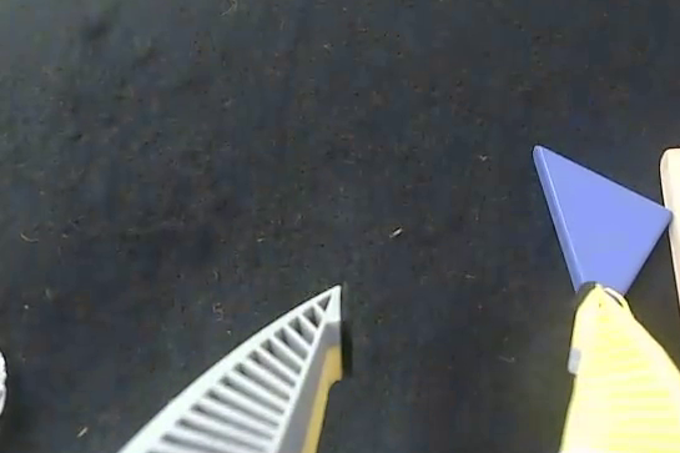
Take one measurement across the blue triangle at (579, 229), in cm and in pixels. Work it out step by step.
Actual size ≈ 3.0 cm
Opposite edges: (565, 259), (605, 177)
Size in the image = √((605 − 565)² + (259 − 177)²) = 91 px
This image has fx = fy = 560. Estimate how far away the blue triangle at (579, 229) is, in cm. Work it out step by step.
Distance from the camera = focal length × actual size ÷ size in the image = 560 × 3.0 ÷ 91 = 18.5 cm
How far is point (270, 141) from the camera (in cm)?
21.6
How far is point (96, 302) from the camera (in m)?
0.191
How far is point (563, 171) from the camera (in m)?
0.183
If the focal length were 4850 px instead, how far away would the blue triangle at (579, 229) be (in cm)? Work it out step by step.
Distance from the camera = focal length × actual size ÷ size in the image = 4850 × 3.0 ÷ 91 = 159.9 cm
